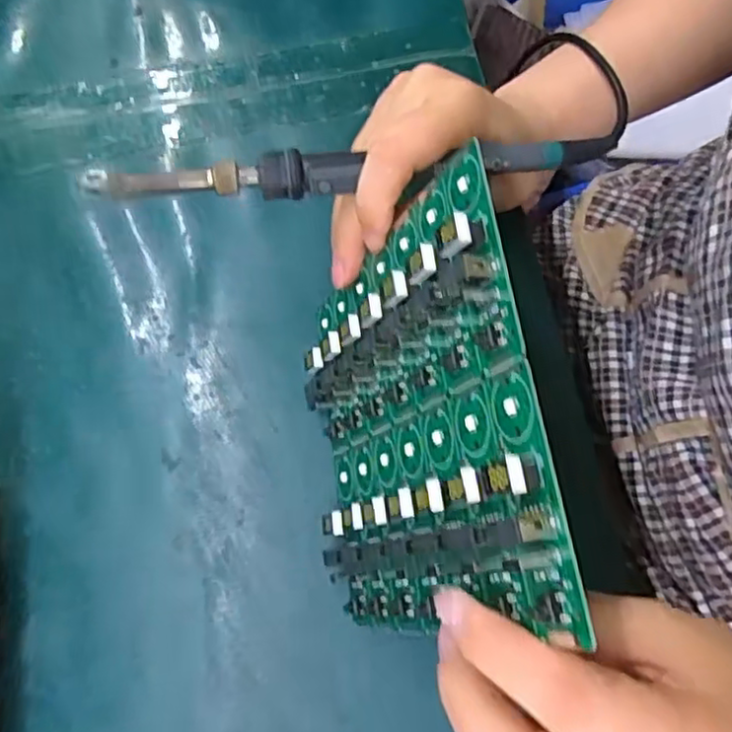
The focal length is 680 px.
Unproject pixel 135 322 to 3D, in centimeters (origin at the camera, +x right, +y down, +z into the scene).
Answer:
(-10.9, -2.3, 33.1)

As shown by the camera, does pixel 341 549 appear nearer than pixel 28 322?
Yes

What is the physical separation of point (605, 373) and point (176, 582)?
10.04 inches

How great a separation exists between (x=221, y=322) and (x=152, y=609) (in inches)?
4.88

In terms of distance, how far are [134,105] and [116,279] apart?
0.100 meters

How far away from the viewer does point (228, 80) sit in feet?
1.173

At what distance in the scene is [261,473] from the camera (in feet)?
1.035

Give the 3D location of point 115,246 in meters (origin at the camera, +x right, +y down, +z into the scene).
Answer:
(-0.124, -0.061, 0.339)

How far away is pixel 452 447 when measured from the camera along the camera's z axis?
0.714ft

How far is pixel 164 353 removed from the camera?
0.328 m

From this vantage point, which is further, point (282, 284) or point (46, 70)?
point (46, 70)

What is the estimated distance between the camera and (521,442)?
0.183 meters

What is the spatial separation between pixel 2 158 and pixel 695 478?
1.283 feet

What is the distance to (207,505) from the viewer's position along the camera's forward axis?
1.023ft

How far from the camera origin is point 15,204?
346 millimetres

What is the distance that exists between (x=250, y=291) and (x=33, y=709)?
0.187 metres

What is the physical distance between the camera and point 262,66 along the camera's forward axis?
356 millimetres

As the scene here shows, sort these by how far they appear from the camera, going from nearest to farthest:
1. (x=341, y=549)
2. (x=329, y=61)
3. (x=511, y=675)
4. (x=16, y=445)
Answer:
(x=511, y=675) < (x=341, y=549) < (x=16, y=445) < (x=329, y=61)

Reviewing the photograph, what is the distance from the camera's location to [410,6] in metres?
0.359

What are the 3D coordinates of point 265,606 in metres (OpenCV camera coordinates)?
(-0.041, 0.097, 0.305)

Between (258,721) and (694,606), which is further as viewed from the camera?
(694,606)

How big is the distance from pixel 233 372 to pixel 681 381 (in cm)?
22.5

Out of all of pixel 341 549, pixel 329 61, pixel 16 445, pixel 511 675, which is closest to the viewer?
pixel 511 675
